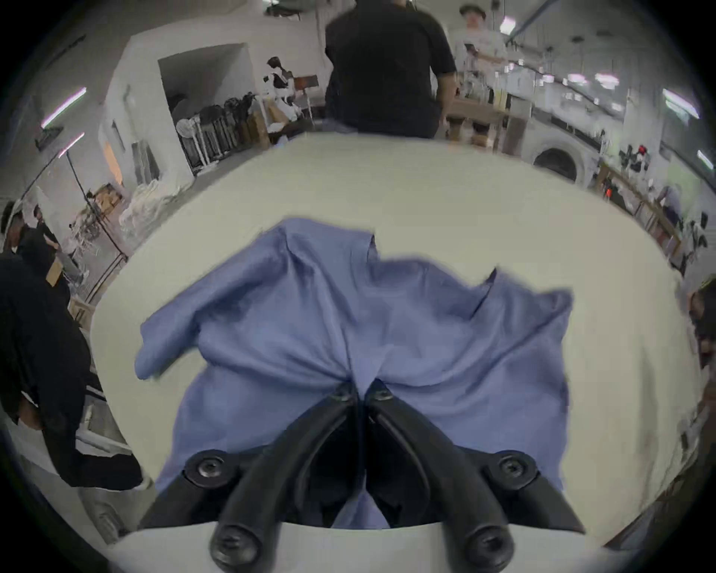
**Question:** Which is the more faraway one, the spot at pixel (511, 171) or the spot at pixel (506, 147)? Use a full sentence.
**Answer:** Checking the spot at pixel (511, 171) against the spot at pixel (506, 147), the farther from the camera turns out to be the spot at pixel (506, 147).

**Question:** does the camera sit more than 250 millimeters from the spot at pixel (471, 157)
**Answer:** Yes.

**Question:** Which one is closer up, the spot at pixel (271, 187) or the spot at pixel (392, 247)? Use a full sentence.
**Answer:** In the comparison between the spot at pixel (271, 187) and the spot at pixel (392, 247), the closer to the camera is the spot at pixel (392, 247).

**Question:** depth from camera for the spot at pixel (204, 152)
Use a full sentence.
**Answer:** From the viewpoint of this photo, the spot at pixel (204, 152) is 2598 millimeters away.

